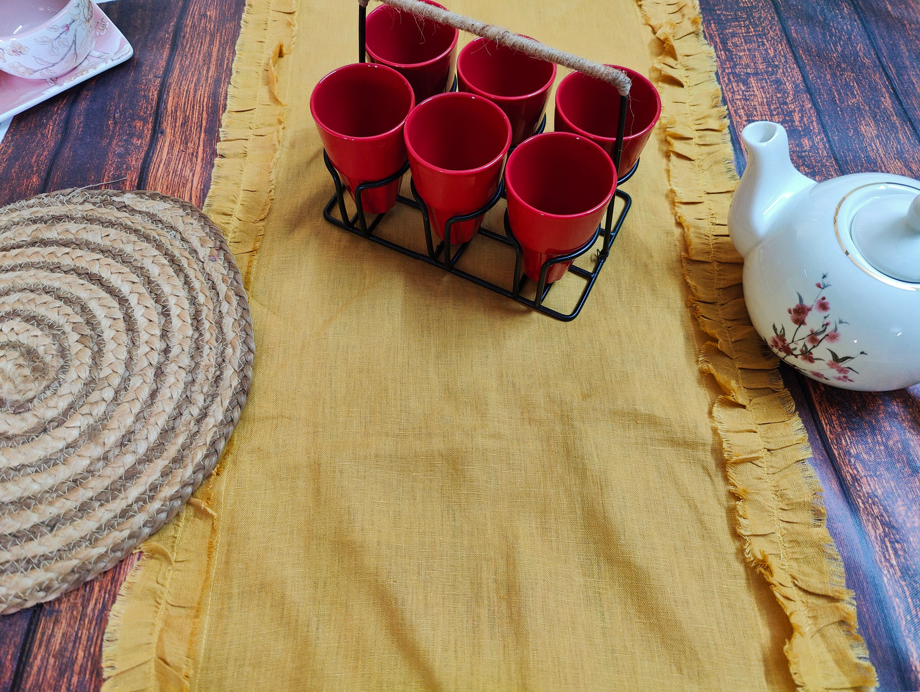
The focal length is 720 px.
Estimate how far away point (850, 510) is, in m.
0.407
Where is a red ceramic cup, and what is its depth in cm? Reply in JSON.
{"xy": [363, 127], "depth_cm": 47.2}
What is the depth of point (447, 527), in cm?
40.2
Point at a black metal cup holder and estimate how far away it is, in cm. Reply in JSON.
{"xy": [508, 237], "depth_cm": 43.8}
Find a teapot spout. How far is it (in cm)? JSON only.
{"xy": [764, 186], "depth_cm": 40.9}
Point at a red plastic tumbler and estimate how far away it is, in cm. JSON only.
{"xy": [456, 158], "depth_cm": 45.9}
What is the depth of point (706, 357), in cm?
44.6
